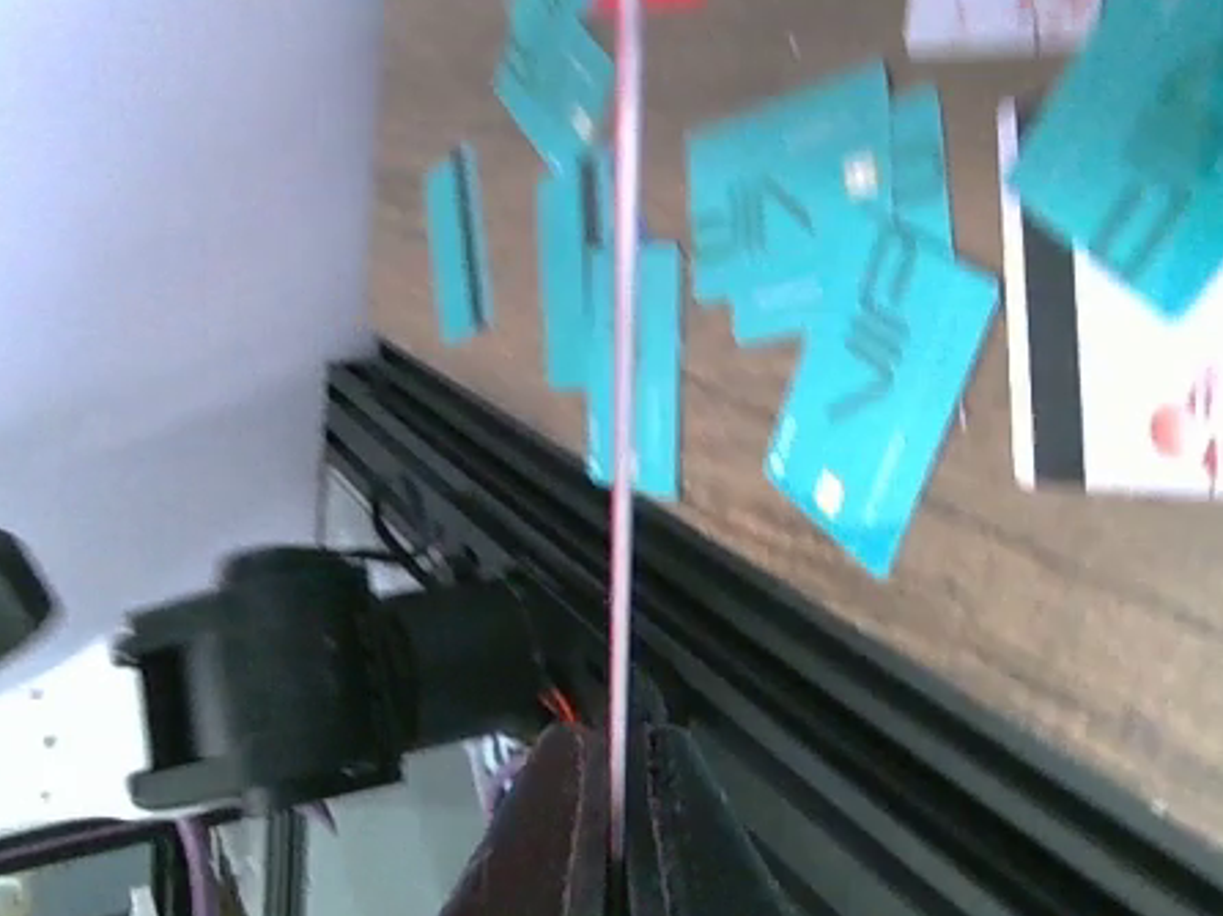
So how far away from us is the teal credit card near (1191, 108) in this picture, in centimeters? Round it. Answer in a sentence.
The teal credit card near (1191, 108) sits 21cm from the camera.
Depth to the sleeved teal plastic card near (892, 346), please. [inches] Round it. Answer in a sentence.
From where the picture was taken, the sleeved teal plastic card near (892, 346) is about 11in away.
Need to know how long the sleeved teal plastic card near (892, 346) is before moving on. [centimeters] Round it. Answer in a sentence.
The overall length of the sleeved teal plastic card near (892, 346) works out to 9cm.
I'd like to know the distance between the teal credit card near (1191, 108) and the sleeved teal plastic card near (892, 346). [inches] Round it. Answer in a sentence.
The distance separating the teal credit card near (1191, 108) and the sleeved teal plastic card near (892, 346) is roughly 4in.
